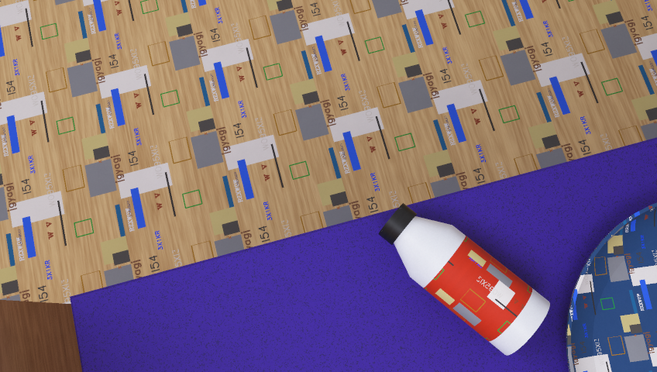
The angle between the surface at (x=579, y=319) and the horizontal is 26°.
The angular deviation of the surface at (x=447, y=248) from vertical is 80°.
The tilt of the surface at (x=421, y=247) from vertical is 59°.
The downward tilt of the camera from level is 77°.
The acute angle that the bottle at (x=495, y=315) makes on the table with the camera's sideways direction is 40°.
